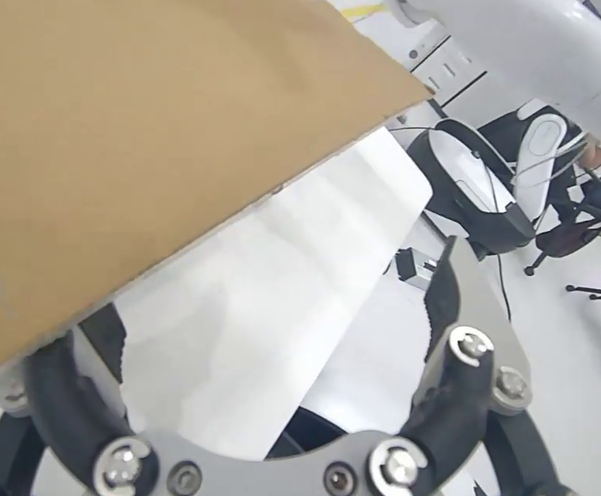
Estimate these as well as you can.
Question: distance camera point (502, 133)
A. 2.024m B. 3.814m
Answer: A

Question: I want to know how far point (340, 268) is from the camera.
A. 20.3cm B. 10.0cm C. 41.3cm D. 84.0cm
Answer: C

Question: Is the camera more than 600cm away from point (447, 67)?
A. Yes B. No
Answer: B

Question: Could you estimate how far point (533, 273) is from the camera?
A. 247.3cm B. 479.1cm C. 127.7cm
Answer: A

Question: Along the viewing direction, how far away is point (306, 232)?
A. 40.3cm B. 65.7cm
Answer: A

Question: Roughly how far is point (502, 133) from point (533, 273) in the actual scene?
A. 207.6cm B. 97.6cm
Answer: B

